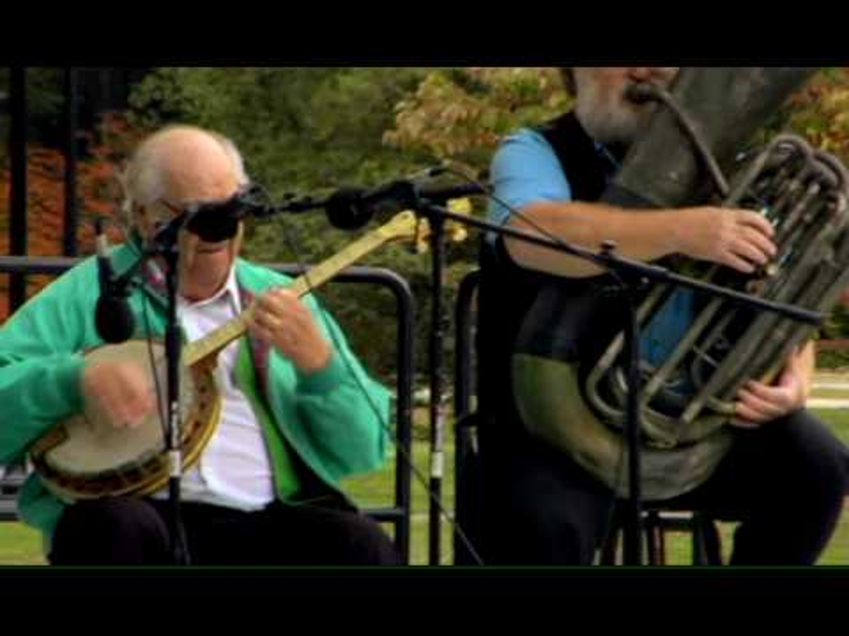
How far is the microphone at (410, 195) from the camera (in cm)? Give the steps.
Edges: (330, 223), (478, 182)
Actual size across the line of sight: about 28.9 cm
Apparent size = sqrt((478 - 330)^2 + (223 - 182)^2) = 154 px
Focal length: about 4550 px
Depth = focal length * actual size / apparent size = 4550 * 28.9 / 154 = 853.9 cm
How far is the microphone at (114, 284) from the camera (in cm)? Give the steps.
Edges: (102, 219), (104, 341)
Actual size across the line of sight: about 23.2 cm
Apparent size = sqrt((104 - 102)^2 + (341 - 219)^2) = 122 px
Depth = focal length * actual size / apparent size = 4550 * 23.2 / 122 = 865.2 cm
